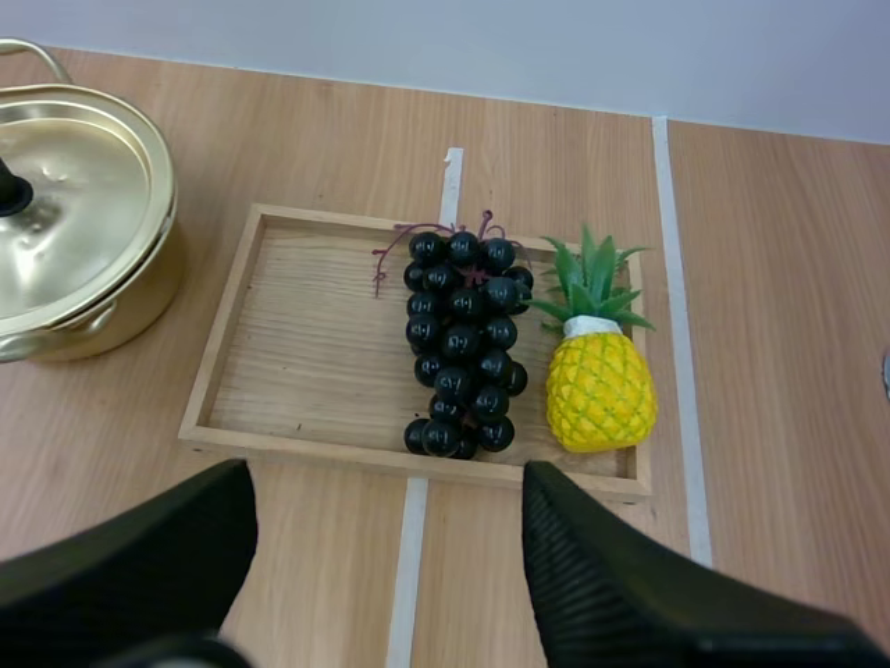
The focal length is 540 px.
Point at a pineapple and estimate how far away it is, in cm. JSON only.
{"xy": [601, 390], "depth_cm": 27.3}
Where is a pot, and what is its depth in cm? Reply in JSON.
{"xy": [91, 242], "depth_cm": 28.2}
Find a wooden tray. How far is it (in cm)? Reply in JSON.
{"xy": [303, 379], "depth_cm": 32.5}
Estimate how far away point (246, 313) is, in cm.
34.0
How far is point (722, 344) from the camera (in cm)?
36.1
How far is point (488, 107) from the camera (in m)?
0.43
